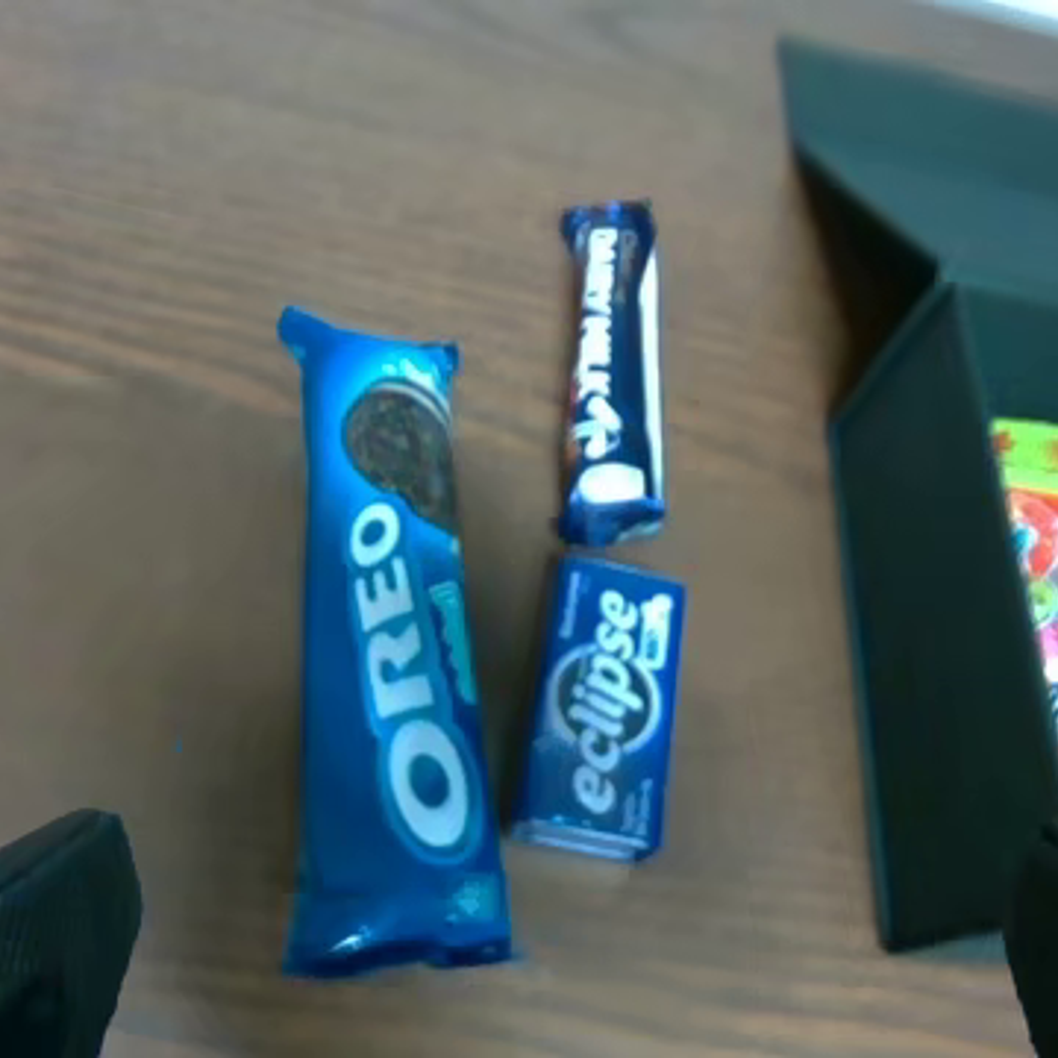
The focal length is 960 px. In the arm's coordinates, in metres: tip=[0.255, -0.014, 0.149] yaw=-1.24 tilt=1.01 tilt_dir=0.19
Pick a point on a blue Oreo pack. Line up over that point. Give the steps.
Blue Oreo pack: at (398, 862)
Going straight down, the gripper lands at: (409, 1003)
Offset right in the image ≈ -0.008 m
Offset up in the image ≈ 0.025 m
Image right, in the arm's axes = (cos(yaw), sin(yaw)) = (cos(-1.24), sin(-1.24)) = (0.325, -0.946)
Image up, in the arm's axes = (-sin(yaw), cos(yaw)) = (0.946, 0.325)
Move = offset right × image right + offset up × image up = -0.008 × (0.325, -0.946) + 0.025 × (0.946, 0.325) = (0.021, 0.016) m
New position = tip + move = (0.255, -0.014) + (0.021, 0.016) = (0.276, 0.002) m
Length of the move = √(0.021² + 0.016²) = 0.026 m
Lined up to begin with (within 0.02 m)? 0.026 ≥ 0.02, so no
